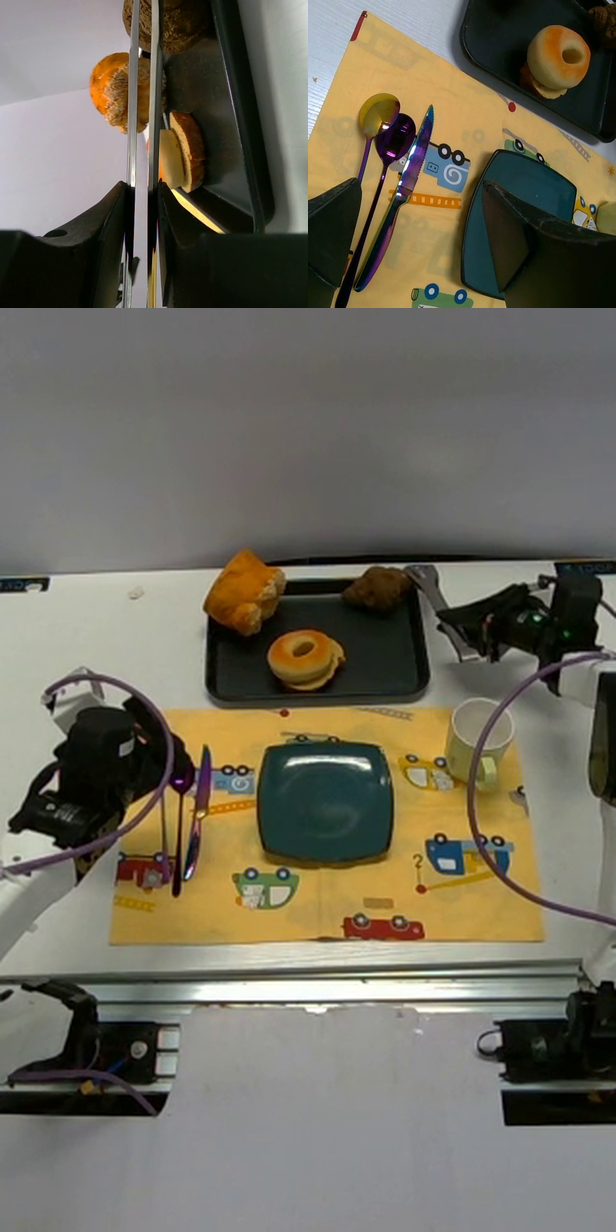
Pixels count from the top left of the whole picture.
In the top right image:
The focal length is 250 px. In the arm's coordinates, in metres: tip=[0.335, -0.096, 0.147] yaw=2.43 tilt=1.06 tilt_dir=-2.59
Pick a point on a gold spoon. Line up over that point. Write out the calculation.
Gold spoon: pixel (379, 111)
Spot straight below the gripper: (365, 183)
Offset right in the image ≈ 0.007 m
Offset up in the image ≈ 0.072 m
Image right, in the arm's axes = (cos(yaw), sin(yaw)) = (cos(2.43), sin(2.43)) = (-0.757, 0.653)
Image up, in the arm's axes = (-sin(yaw), cos(yaw)) = (-0.653, -0.757)
Move = offset right × image right + offset up × image up = 0.007 × (-0.757, 0.653) + 0.072 × (-0.653, -0.757) = (-0.052, -0.050) m
Goal = tip + move = (0.335, -0.096) + (-0.052, -0.050) = (0.283, -0.146) m
Length of the move = √((-0.052)² + (-0.050)²) = 0.072 m
Already lined up (within 0.02 m)? 0.072 ≥ 0.02, so no
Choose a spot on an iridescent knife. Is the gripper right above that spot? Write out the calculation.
Iridescent knife: pixel (412, 174)
Spot straight below the gripper: (365, 183)
Offset right in the image ≈ 0.053 m
Offset up in the image ≈ 0.010 m
Image right, in the arm's axes = (cos(yaw), sin(yaw)) = (cos(2.43), sin(2.43)) = (-0.757, 0.653)
Image up, in the arm's axes = (-sin(yaw), cos(yaw)) = (-0.653, -0.757)
Move = offset right × image right + offset up × image up = 0.053 × (-0.757, 0.653) + 0.010 × (-0.653, -0.757) = (-0.047, 0.027) m
Goal = tip + move = (0.335, -0.096) + (-0.047, 0.027) = (0.288, -0.069) m
Length of the move = √((-0.047)² + 0.027²) = 0.054 m
Lined up (within 0.02 m)? 0.054 ≥ 0.02, so no
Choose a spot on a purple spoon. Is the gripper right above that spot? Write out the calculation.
Purple spoon: pixel (394, 139)
Spot straight below the gripper: (365, 183)
Offset right in the image ≈ 0.023 m
Offset up in the image ≈ 0.045 m
Image right, in the arm's axes = (cos(yaw), sin(yaw)) = (cos(2.43), sin(2.43)) = (-0.757, 0.653)
Image up, in the arm's axes = (-sin(yaw), cos(yaw)) = (-0.653, -0.757)
Move = offset right × image right + offset up × image up = 0.023 × (-0.757, 0.653) + 0.045 × (-0.653, -0.757) = (-0.047, -0.019) m
Goal = tip + move = (0.335, -0.096) + (-0.047, -0.019) = (0.288, -0.115) m
Length of the move = √((-0.047)² + (-0.019)²) = 0.051 m
Lined up (within 0.02 m)? 0.051 ≥ 0.02, so no
